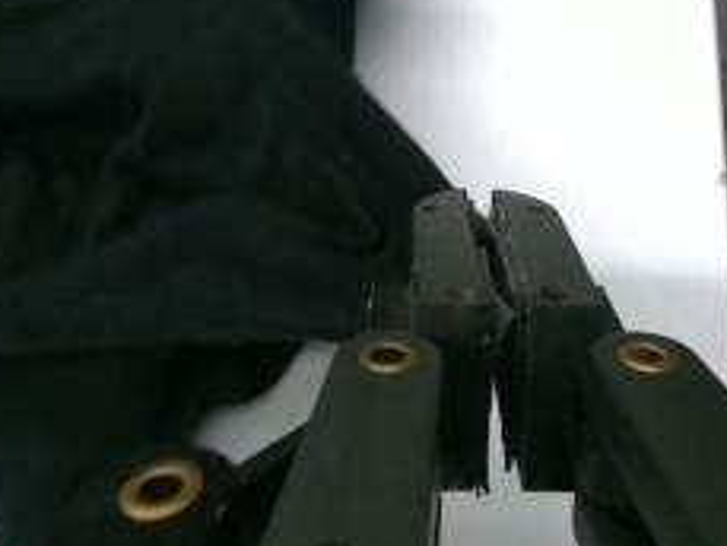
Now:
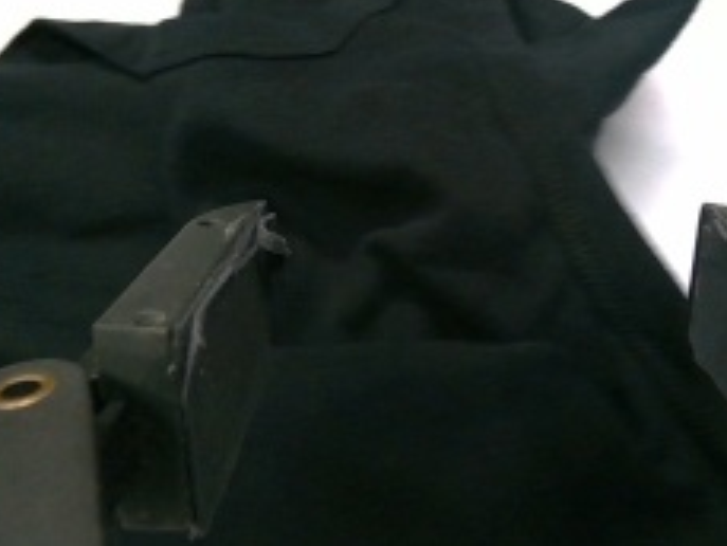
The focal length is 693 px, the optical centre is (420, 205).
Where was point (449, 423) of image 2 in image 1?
[137, 349]
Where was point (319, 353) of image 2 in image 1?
[25, 319]
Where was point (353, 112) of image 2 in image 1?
[44, 88]
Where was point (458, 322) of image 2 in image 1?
[157, 256]
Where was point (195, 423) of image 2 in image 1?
on the gripper
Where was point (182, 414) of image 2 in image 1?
on the gripper
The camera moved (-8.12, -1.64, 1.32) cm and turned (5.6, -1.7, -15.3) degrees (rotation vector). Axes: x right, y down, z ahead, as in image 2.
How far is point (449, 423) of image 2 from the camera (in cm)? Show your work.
Same point in image 1: (137, 349)
Lens distortion: small
Without the rotation = (137, 349) rotated by (-5.6, 1.7, 15.3) degrees = (118, 340)
Shift in x = 118 - 449 = -331 px
Pixels from centre = 118 - 420 = -302 px
Depth = (focal length * move right - pixels from centre * move ahead) / shift = (693 * (-8.12) - (-302) * 1.32) / (-331) = (-5627.16 - (-398.64)) / (-331) = -5228.52 / (-331) = 15.8 cm
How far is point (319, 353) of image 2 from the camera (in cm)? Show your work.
Same point in image 1: (25, 319)
Lens distortion: small
Without the rotation = (25, 319) rotated by (-5.6, 1.7, 15.3) degrees = (22, 280)
Shift in x = 22 - 319 = -297 px
Pixels from centre = 22 - 420 = -398 px
Depth = (focal length * move right - pixels from centre * move ahead) / shift = (693 * (-8.12) - (-398) * 1.32) / (-297) = (-5627.16 - (-525.36)) / (-297) = -5101.8 / (-297) = 17.2 cm
